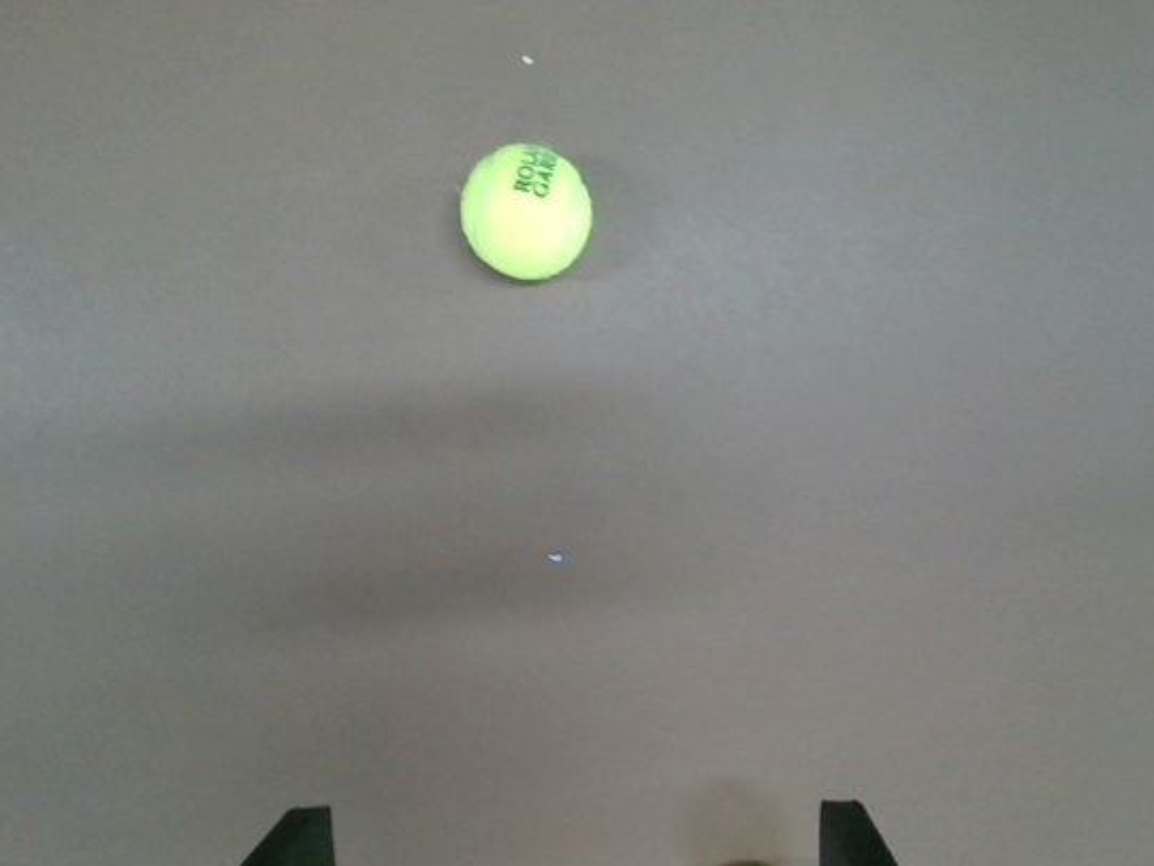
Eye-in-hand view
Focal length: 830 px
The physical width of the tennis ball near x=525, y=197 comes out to 6.7cm.
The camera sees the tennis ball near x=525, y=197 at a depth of 41.2cm.
